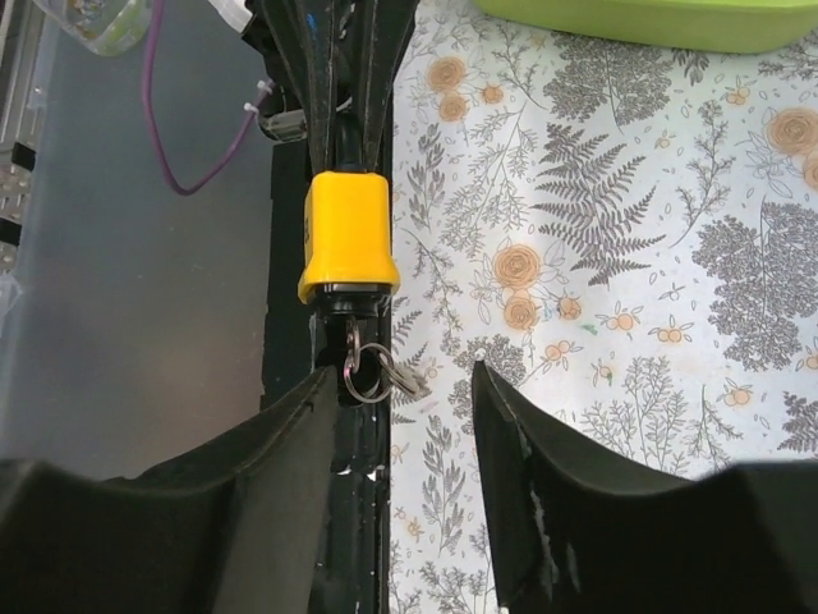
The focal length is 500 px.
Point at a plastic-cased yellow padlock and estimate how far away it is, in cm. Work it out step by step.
Location: (348, 236)
Opposite edges: (335, 172), (348, 283)
Size in pixels = √((348 − 335)² + (283 − 172)²) = 112 px
Actual size ≈ 3.3 cm
Depth = focal length × actual size / size in pixels = 500 × 3.3 / 112 = 14.7 cm
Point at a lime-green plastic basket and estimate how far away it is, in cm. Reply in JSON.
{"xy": [731, 26], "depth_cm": 37.2}
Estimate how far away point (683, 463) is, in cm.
36.1
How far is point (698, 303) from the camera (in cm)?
38.2
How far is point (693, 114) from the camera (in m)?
0.415
